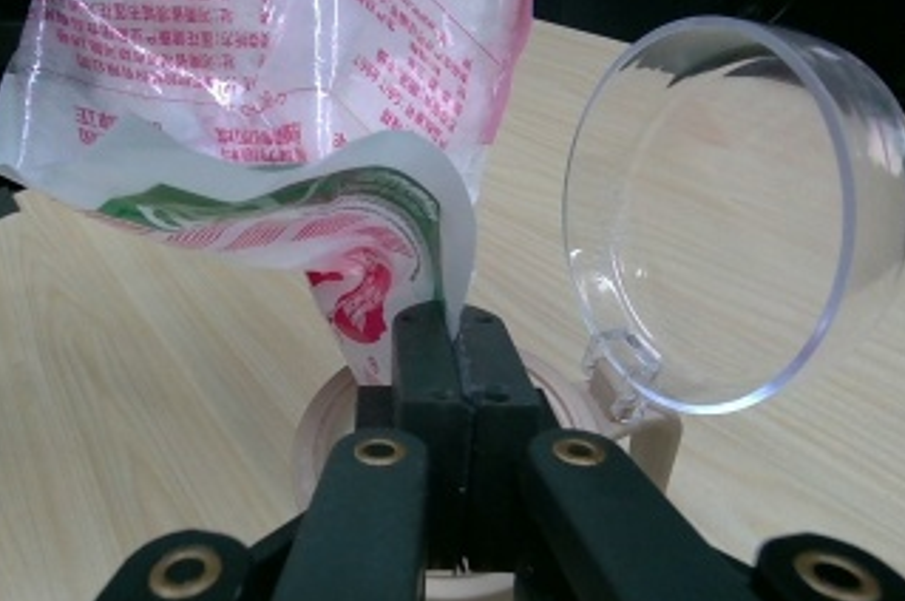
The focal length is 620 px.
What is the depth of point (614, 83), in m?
0.142
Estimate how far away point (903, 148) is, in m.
0.101
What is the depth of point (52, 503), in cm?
26.9
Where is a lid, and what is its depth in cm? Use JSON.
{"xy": [741, 185], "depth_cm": 14.7}
